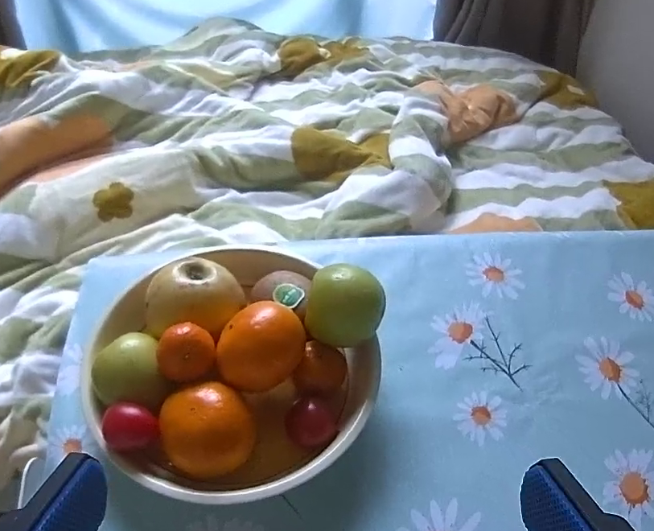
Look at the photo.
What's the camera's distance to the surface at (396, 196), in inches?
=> 26.5 in
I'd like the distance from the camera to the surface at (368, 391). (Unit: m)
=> 0.296 m
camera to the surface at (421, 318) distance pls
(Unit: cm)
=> 38.3 cm
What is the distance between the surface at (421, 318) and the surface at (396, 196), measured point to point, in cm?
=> 32.0 cm
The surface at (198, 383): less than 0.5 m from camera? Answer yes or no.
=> yes
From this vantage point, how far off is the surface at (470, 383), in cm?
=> 34.2 cm
